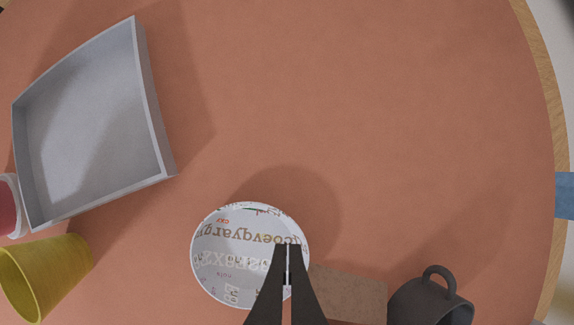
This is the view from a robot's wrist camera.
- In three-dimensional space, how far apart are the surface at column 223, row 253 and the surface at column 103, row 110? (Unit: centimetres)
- Approximately 18.8 centimeters.
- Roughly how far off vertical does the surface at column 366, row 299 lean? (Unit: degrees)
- Approximately 47°.
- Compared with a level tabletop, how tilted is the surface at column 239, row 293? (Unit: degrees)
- Approximately 63°.
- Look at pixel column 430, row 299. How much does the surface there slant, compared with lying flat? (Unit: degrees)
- Approximately 89°.
